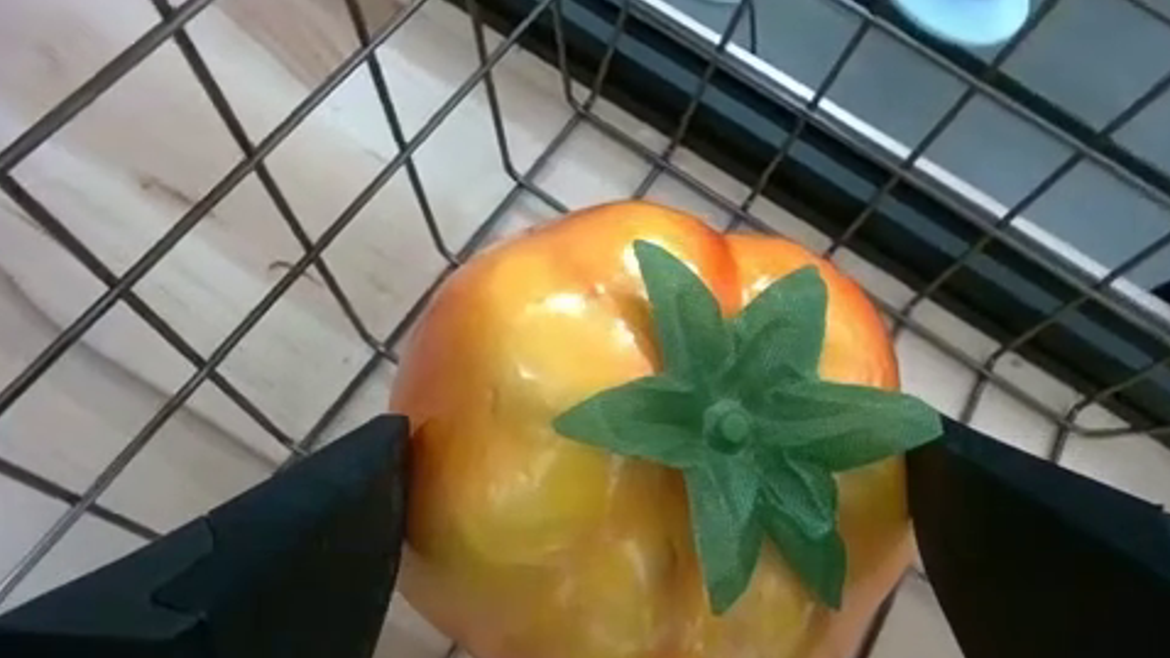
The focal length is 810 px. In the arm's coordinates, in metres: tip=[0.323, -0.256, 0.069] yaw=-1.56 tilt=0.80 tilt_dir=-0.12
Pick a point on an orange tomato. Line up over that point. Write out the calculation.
Orange tomato: at (664, 463)
Going straight down, the gripper lands at: (680, 460)
Offset right in the image ≈ -0.005 m
Offset up in the image ≈ -0.005 m
Image right, in the arm's axes = (cos(yaw), sin(yaw)) = (cos(-1.56), sin(-1.56)) = (0.011, -1.000)
Image up, in the arm's axes = (-sin(yaw), cos(yaw)) = (1.000, 0.011)
Move = offset right × image right + offset up × image up = -0.005 × (0.011, -1.000) + (-0.005) × (1.000, 0.011) = (-0.005, 0.005) m
New position = tip + move = (0.323, -0.256) + (-0.005, 0.005) = (0.318, -0.251) m
Length of the move = √((-0.005)² + 0.005²) = 0.007 m
Already lined up (within 0.02 m)? 0.007 < 0.02, so yes
